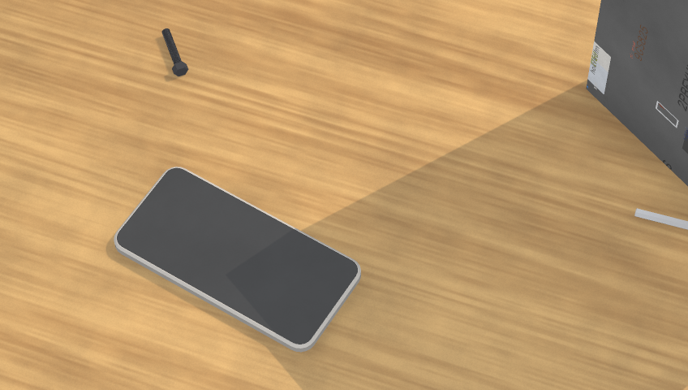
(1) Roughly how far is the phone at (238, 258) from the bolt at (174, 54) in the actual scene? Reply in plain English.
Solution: About 0.17 metres apart.
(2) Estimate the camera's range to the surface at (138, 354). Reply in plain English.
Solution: Roughly 1.16 metres.
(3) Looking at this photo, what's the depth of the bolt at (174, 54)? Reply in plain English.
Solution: About 1.27 metres.
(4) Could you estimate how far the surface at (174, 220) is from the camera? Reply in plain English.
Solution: Roughly 1.20 metres from the viewpoint.
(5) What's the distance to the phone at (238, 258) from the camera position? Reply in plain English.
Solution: Maybe 1.18 metres.
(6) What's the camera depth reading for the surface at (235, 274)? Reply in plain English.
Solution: Estimated at 1.18 metres.
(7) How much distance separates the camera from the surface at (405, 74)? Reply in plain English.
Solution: Roughly 1.27 metres.
